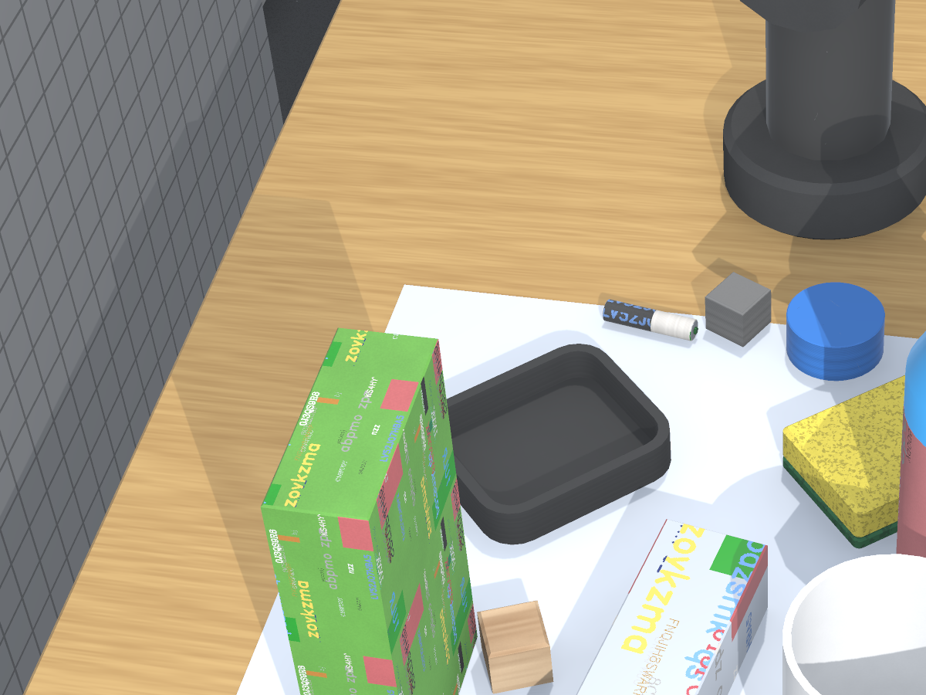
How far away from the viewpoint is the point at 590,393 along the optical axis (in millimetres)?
1087

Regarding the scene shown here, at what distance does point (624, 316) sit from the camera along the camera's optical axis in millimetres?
1116

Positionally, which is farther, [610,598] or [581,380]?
[581,380]

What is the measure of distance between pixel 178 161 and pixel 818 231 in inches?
20.16

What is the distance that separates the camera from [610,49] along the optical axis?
1.287m

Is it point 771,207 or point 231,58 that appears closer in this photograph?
point 771,207

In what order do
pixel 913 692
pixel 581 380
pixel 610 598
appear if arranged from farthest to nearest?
1. pixel 581 380
2. pixel 610 598
3. pixel 913 692

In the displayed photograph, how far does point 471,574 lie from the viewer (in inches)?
40.04

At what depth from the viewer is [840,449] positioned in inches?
40.09

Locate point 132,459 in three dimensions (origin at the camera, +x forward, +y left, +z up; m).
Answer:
(1.088, 0.151, -0.051)

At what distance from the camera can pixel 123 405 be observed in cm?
146.1

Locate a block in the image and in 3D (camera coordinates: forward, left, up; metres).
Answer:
(738, 309), at (1.092, -0.126, 0.017)

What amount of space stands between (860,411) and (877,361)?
59mm

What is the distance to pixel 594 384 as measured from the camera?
1.091 m

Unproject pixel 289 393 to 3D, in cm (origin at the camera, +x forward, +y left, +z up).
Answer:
(111.0, 8.1, -2.1)

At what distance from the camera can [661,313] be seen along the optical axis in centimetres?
111.2

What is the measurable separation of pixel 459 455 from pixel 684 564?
14.6 centimetres

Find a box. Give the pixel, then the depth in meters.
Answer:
[373, 526], 0.818 meters

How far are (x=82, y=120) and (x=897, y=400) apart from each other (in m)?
0.539
